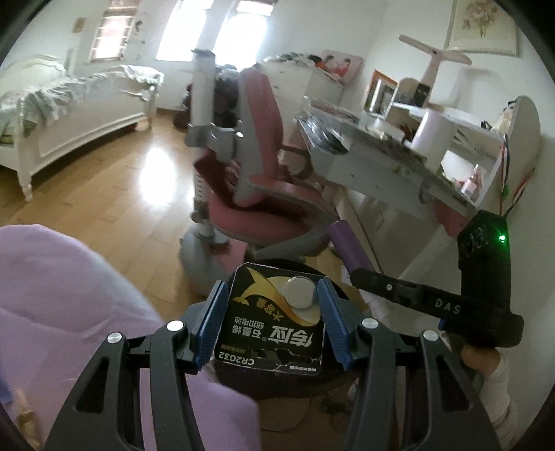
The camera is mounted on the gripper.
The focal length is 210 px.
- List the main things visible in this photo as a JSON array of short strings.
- ["robot gripper", "black and gold packet with white lettering", "red and grey chair", "white bed", "cluttered desk", "shelf", "wooden floor", "windows", "light purple surface"]
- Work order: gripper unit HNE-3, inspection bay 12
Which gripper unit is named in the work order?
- HNE-3
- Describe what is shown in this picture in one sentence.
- A black gripper holds a small dark packet with gold and white printing in a bright bedroom, with a red chair, a cluttered desk and a white bed behind it.
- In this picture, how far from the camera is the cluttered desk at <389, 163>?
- 13.1 in
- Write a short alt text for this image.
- A gripper holding a black and gold packet in a sunlit bedroom.
